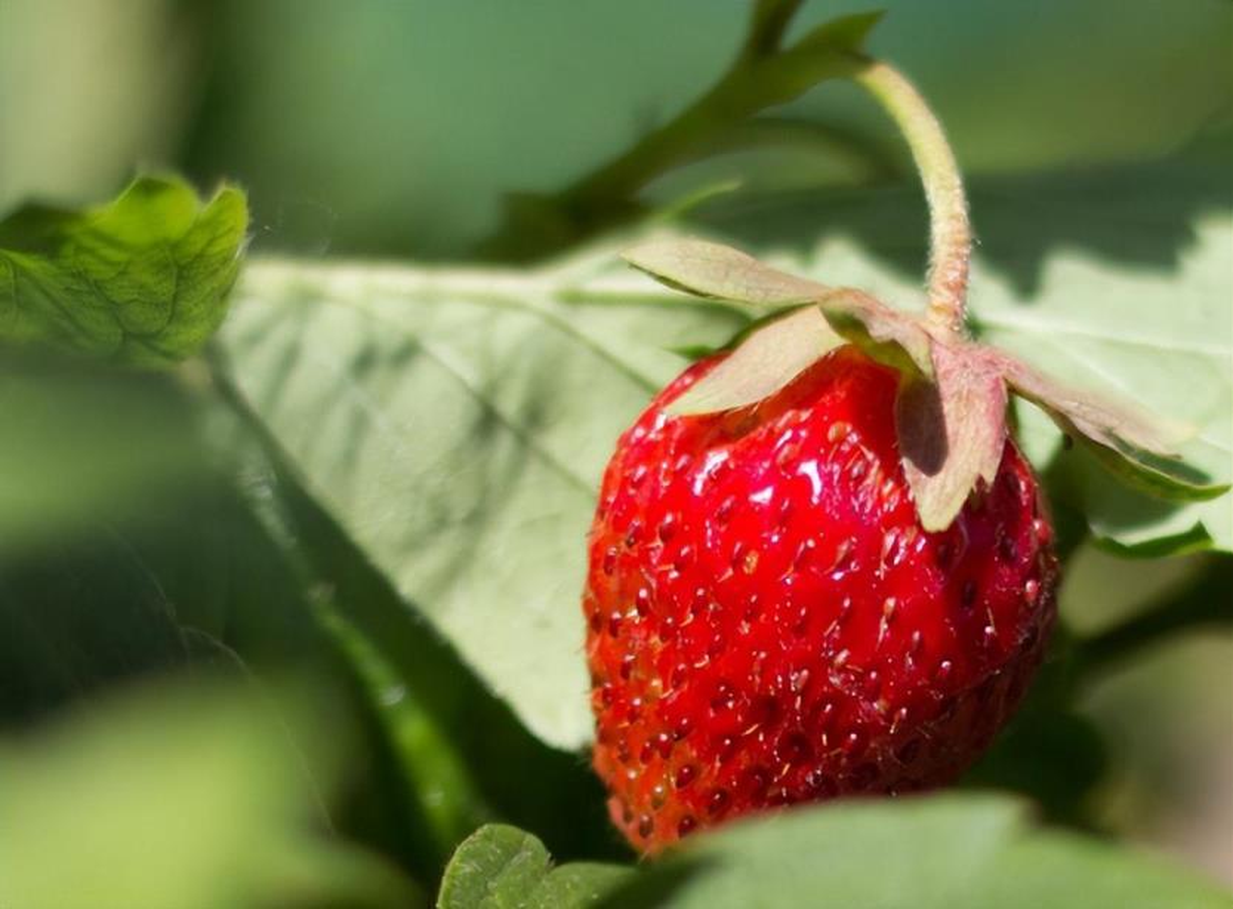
[INFO] required jaw opening for the strawberry near x=826, y=538 (centimeters): 2.6
[INFO] true length of the strawberry near x=826, y=538 (centimeters): 4.3
[INFO] range to the strawberry calyx (centimeters): 17.5
[INFO] the strawberry calyx len (centimeters): 3.5
[INFO] width of the curved stem near x=936, y=193 (centimeters): 0.2
[INFO] the strawberry near x=826, y=538 depth (from camera) (centimeters): 17.6
